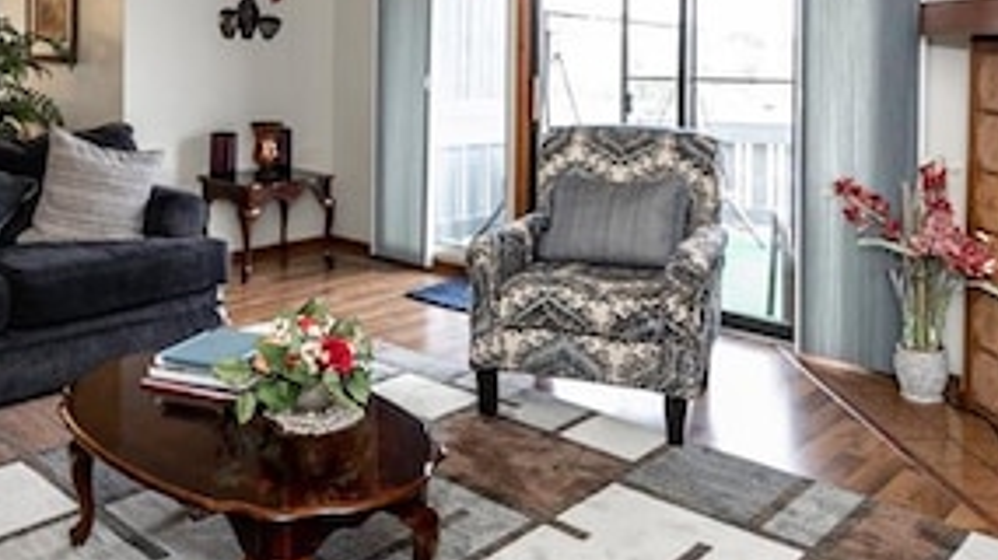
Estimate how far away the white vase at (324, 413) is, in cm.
218.6
